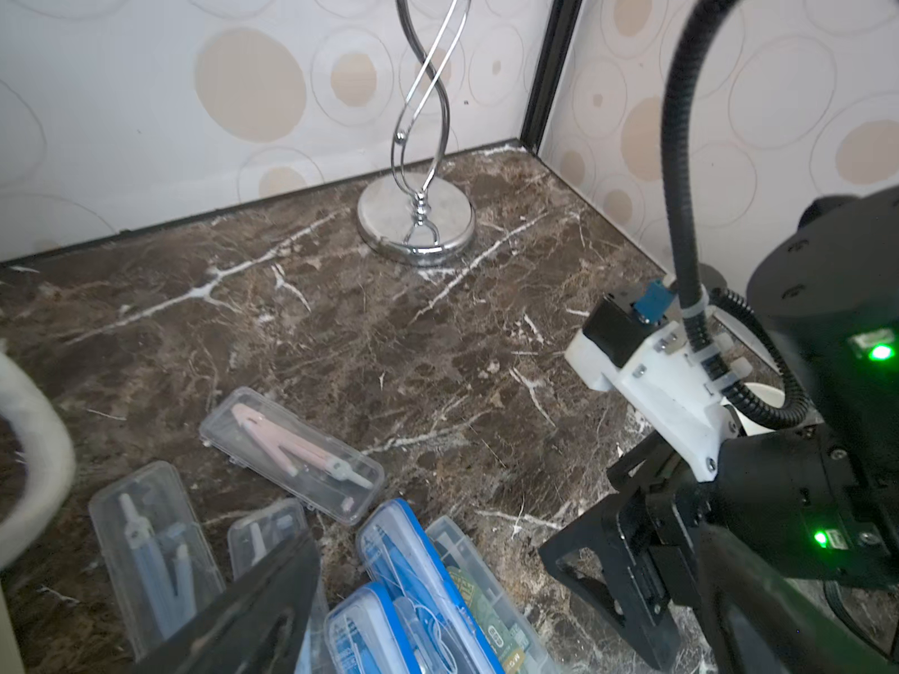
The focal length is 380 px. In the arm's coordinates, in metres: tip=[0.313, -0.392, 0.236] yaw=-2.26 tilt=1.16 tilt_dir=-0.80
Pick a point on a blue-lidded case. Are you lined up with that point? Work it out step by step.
Blue-lidded case: pixel (399, 558)
Where the gripper would land if lowered straight down: (434, 614)
Offset right in the picture ≈ -0.026 m
Offset up in the picture ≈ 0.029 m
Picture right, in the arm's axes = (cos(yaw), sin(yaw)) = (cos(-2.26), sin(-2.26)) = (-0.636, -0.772)
Picture up, in the arm's axes = (-sin(yaw), cos(yaw)) = (0.772, -0.636)
Move = offset right · picture right + offset up · picture up = -0.026 · (-0.636, -0.772) + 0.029 · (0.772, -0.636) = (0.039, 0.002) m
Target = tip + move = (0.313, -0.392) + (0.039, 0.002) = (0.352, -0.390) m
Length of the move = √(0.039² + 0.002²) = 0.039 m
Lined up (within 0.02 m)? 0.039 ≥ 0.02, so no
